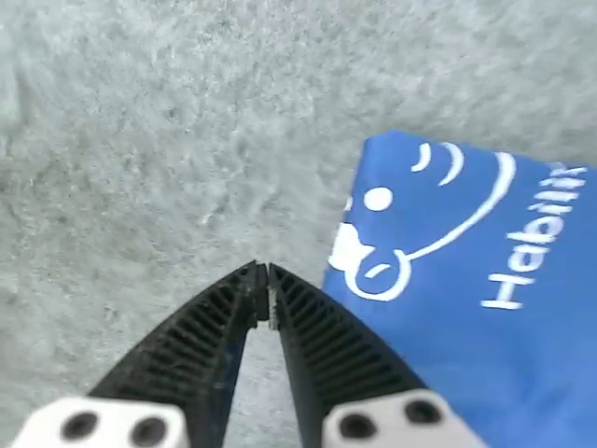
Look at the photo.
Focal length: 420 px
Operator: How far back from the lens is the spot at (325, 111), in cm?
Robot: Approximately 18.7 centimetres.
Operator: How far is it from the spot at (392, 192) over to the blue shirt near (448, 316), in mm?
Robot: Roughly 70 millimetres.
